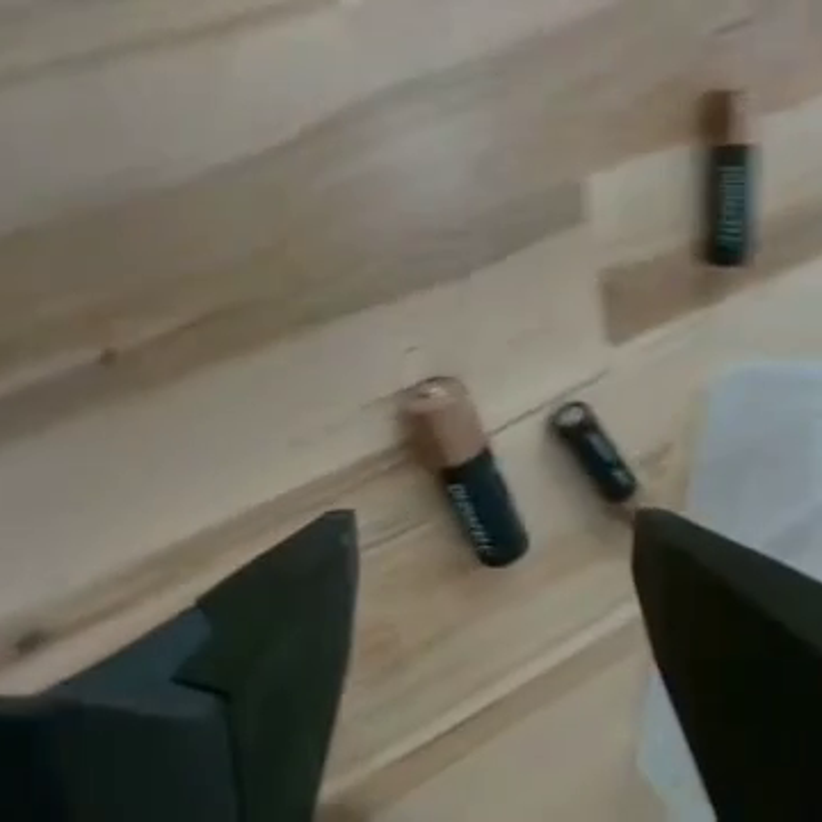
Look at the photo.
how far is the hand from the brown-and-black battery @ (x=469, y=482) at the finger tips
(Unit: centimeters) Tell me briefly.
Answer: 7.3 centimetres in a straight line.
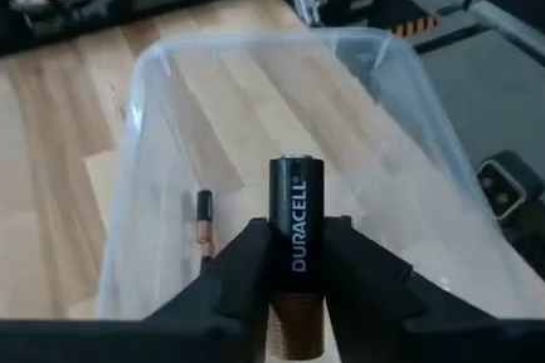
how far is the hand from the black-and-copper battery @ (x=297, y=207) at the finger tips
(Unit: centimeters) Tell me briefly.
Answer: 2.1 centimetres in a straight line.
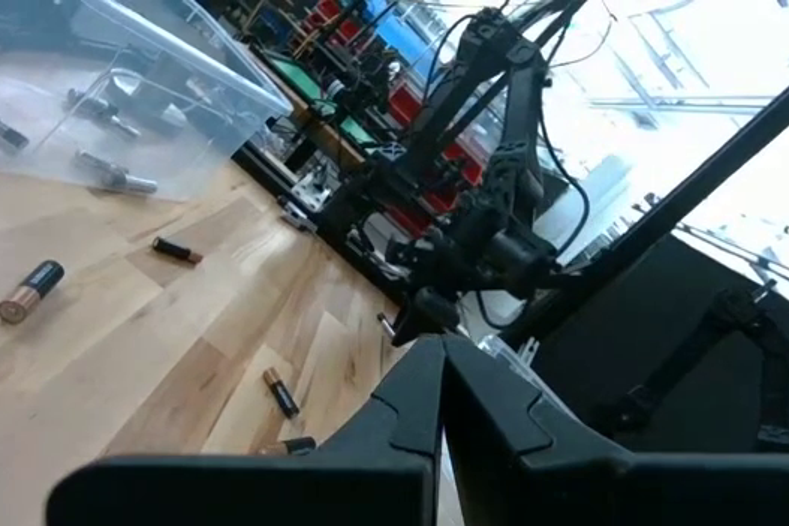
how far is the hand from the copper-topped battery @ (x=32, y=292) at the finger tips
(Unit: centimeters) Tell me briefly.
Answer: 27.4 centimetres in a straight line.
